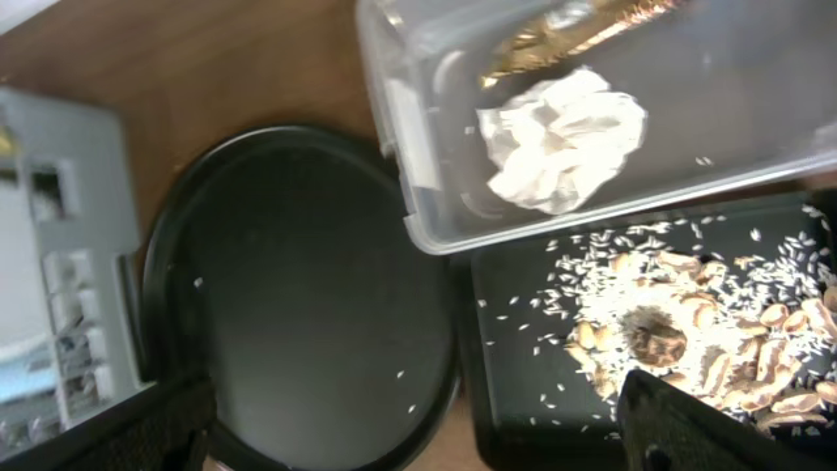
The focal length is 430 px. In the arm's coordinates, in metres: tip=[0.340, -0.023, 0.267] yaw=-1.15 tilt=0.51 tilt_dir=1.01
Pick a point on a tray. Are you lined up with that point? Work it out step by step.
Tray: at (530, 424)
Spot straight below the gripper: (514, 274)
Offset right in the picture ~ 0.013 m
Offset up in the picture ~ -0.127 m
Picture right, in the arm's axes = (cos(yaw), sin(yaw)) = (cos(-1.15), sin(-1.15)) = (0.408, -0.913)
Picture up, in the arm's axes = (-sin(yaw), cos(yaw)) = (0.913, 0.408)
Move = offset right * picture right + offset up * picture up = 0.013 * (0.408, -0.913) + (-0.127) * (0.913, 0.408) = (-0.111, -0.064) m
New position = tip + move = (0.340, -0.023) + (-0.111, -0.064) = (0.229, -0.087) m
Distance to move = sqrt((-0.111)**2 + (-0.064)**2) = 0.128 m
Lined up (within 0.02 m)? 0.128 >= 0.02, so no
